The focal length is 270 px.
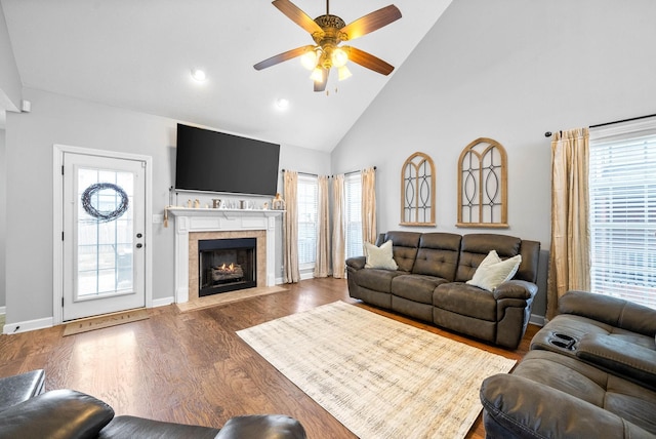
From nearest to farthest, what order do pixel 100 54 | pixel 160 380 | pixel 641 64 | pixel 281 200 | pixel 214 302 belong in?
1. pixel 160 380
2. pixel 641 64
3. pixel 100 54
4. pixel 214 302
5. pixel 281 200

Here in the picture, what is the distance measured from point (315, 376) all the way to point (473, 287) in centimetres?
192

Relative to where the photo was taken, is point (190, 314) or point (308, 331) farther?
point (190, 314)

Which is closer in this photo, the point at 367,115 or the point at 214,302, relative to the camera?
the point at 214,302

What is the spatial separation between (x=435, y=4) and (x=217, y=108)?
341cm

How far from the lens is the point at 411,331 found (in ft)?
9.52

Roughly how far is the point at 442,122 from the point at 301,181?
278 cm

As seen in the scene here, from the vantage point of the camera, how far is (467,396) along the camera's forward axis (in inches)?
72.6

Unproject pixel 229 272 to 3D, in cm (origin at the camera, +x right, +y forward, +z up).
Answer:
(-175, 471, -93)

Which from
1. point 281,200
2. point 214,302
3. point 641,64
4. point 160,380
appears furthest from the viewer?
point 281,200

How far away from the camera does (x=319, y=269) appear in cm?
562

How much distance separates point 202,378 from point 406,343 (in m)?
1.85

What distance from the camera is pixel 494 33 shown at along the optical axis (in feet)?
11.2

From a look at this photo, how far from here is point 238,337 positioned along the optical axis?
281 cm

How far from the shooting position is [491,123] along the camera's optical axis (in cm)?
351

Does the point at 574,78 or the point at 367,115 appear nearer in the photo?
the point at 574,78

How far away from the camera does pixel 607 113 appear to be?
268cm

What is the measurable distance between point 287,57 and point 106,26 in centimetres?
203

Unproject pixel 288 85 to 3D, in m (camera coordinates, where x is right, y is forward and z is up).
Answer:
(-0.60, 4.07, 2.04)

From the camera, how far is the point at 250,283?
4.75m

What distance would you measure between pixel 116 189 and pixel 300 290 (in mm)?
3055

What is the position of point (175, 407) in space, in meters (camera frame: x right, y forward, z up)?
(-1.02, 1.78, -1.26)

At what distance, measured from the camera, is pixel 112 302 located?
3.53 m
